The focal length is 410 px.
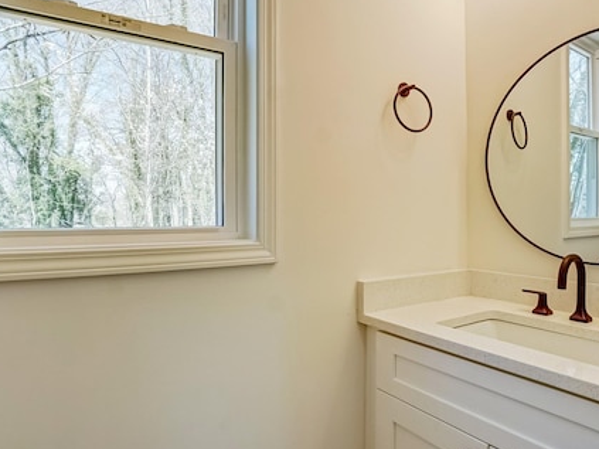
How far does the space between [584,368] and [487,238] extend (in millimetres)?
792

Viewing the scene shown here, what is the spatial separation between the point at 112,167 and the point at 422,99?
1.11 m

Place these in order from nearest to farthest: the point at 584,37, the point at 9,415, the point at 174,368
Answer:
1. the point at 9,415
2. the point at 174,368
3. the point at 584,37

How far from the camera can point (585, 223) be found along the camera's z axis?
4.48ft

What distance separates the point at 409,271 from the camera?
1522 millimetres

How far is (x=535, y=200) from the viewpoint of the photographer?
1487mm

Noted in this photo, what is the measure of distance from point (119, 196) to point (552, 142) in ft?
4.66

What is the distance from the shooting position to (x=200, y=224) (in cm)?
121

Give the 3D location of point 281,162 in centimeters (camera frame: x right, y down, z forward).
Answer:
(-5, -19, 123)

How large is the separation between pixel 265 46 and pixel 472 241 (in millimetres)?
1122

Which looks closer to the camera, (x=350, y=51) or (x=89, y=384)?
(x=89, y=384)

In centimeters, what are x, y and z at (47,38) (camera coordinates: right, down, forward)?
(-61, -45, 99)

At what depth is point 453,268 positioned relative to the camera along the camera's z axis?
1.67m

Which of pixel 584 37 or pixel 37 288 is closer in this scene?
pixel 37 288

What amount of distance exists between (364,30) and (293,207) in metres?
0.66

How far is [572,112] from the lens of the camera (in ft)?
4.55

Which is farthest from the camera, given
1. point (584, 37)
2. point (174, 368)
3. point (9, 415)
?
point (584, 37)

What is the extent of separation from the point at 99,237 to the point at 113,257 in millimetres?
101

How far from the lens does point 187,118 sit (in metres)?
1.18

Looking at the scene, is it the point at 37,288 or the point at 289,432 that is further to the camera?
the point at 289,432

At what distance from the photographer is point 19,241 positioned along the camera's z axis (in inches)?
37.3

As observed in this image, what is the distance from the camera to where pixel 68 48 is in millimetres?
1014

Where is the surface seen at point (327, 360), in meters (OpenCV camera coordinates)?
(0.09, 0.43, 1.34)
